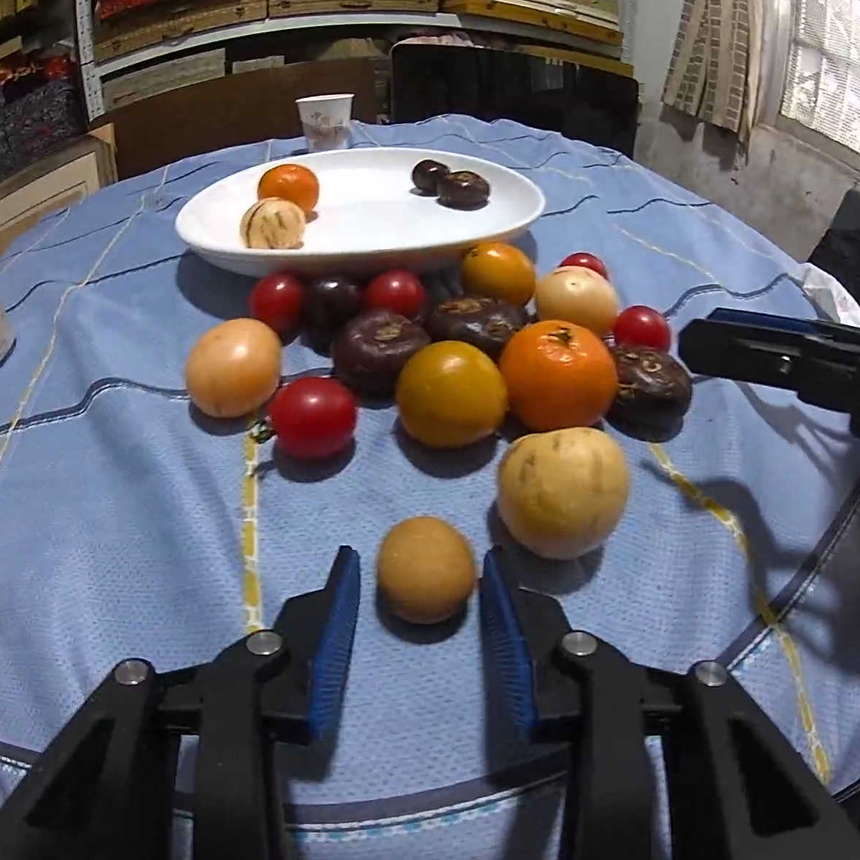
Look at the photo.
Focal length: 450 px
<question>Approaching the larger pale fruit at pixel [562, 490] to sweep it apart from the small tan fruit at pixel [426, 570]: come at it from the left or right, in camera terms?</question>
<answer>Left.</answer>
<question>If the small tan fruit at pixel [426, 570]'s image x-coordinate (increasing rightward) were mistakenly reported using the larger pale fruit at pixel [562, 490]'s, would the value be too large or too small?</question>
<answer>Too large.</answer>
